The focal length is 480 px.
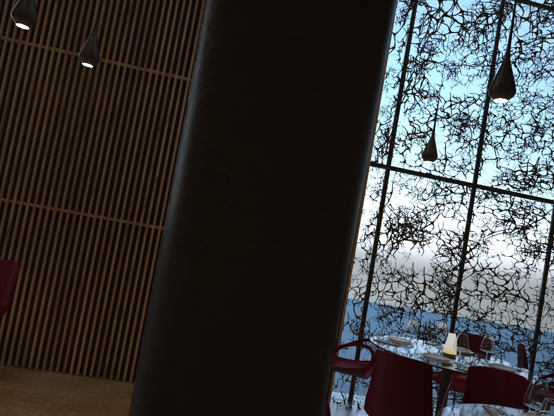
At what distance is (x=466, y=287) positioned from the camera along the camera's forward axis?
7.05m

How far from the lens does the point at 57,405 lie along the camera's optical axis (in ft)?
15.7

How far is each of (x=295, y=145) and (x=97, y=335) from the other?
5.90 meters

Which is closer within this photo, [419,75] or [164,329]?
[164,329]

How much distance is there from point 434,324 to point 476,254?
4.46 ft

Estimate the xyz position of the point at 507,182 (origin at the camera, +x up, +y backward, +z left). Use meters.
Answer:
(0.57, -7.21, -3.46)

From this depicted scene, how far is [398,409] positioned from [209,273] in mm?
3543

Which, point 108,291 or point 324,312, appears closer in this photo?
point 324,312

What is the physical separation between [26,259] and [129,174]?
5.20 feet

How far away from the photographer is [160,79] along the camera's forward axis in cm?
609

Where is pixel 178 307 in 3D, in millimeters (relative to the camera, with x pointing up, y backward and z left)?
(-114, -631, 129)

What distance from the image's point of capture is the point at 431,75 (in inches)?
279

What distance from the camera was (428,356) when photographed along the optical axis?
4751 mm

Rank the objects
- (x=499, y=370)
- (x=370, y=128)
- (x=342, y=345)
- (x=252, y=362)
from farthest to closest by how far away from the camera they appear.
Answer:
1. (x=342, y=345)
2. (x=499, y=370)
3. (x=370, y=128)
4. (x=252, y=362)

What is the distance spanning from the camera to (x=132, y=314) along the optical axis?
595cm

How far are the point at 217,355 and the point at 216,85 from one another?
0.36 meters

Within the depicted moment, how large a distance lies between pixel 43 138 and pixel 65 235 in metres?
1.21

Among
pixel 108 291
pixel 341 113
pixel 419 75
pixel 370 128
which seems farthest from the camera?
pixel 419 75

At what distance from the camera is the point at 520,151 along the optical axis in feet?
23.8

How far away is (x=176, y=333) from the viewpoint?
627 mm

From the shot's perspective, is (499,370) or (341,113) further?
(499,370)

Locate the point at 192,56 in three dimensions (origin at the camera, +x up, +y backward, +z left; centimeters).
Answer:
(209, -611, 107)

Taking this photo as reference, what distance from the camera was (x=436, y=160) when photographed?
6.79m
